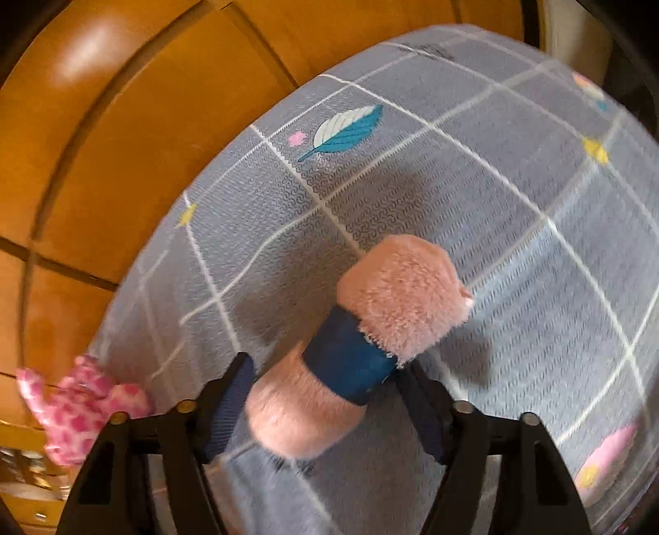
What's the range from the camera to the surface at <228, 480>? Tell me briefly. 12.8 centimetres.
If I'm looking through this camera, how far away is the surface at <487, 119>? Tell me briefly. It's 12.0 centimetres away.
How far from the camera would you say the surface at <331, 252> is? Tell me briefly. The depth is 14.3 centimetres.
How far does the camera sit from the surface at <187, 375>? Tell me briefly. 16.6 centimetres from the camera.
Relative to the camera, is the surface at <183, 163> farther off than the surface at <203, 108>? Yes.
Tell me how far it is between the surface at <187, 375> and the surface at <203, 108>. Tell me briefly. Somewhere around 25.7 centimetres.
